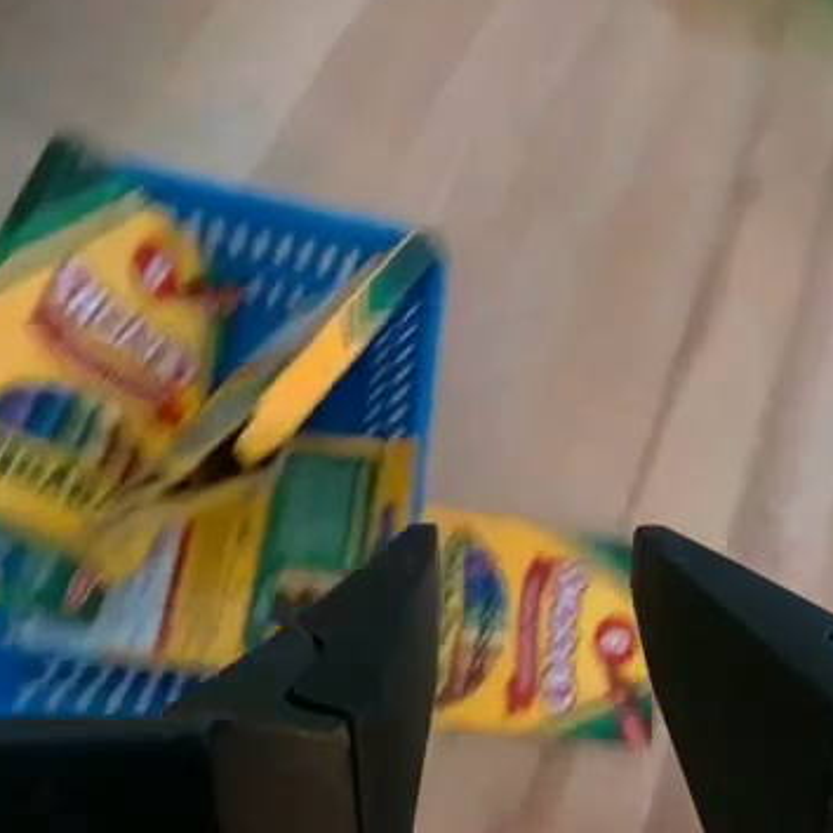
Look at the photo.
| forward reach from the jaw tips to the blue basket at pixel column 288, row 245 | 14.3cm |
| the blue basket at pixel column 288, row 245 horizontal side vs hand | Left |
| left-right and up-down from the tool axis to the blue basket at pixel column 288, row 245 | Left: 6.7cm, then up: 2.5cm |
